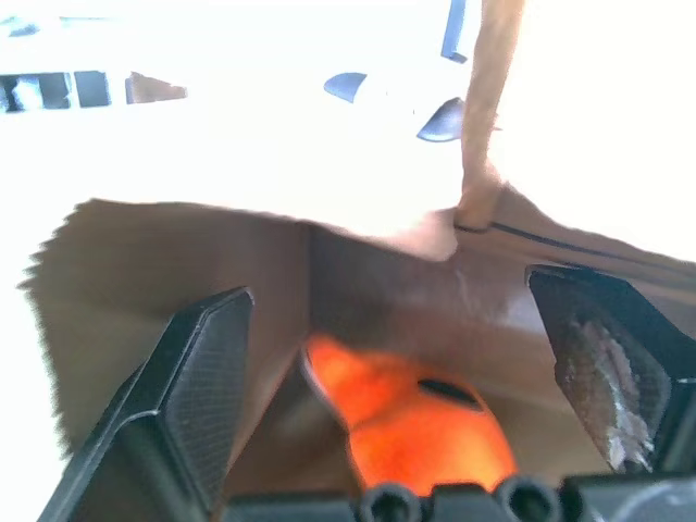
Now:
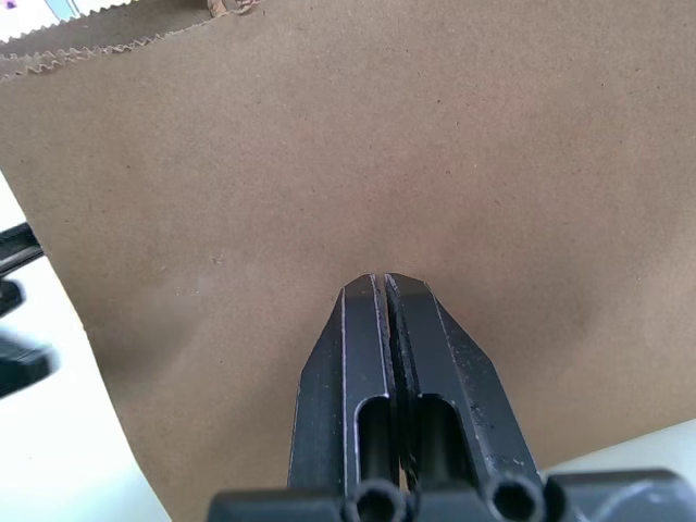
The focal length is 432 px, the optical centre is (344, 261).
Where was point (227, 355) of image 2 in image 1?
out of view
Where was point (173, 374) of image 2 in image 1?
out of view
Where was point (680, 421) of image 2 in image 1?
out of view
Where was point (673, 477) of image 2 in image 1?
on the gripper
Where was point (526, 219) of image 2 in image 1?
out of view
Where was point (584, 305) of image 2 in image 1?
out of view
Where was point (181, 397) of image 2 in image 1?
out of view
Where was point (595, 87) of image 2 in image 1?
out of view
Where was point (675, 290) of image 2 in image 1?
out of view
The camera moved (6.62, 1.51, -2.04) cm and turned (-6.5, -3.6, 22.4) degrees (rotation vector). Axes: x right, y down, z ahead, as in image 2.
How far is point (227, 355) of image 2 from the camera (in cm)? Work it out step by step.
Same point in image 1: out of view, so can't triangulate
Depth ~ 10.5 cm
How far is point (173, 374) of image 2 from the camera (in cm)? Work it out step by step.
Same point in image 1: out of view, so can't triangulate
Depth ~ 10.4 cm
